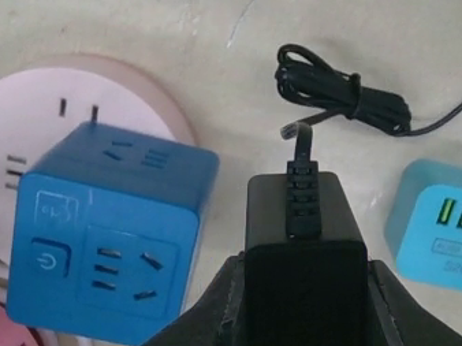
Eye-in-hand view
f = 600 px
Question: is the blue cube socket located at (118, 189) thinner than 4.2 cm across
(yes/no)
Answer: no

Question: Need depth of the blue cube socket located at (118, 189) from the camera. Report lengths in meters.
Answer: roughly 0.192 m

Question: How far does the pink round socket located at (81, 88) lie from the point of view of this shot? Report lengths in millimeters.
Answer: roughly 237 mm

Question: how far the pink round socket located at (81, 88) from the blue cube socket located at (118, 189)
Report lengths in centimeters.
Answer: roughly 6.7 cm

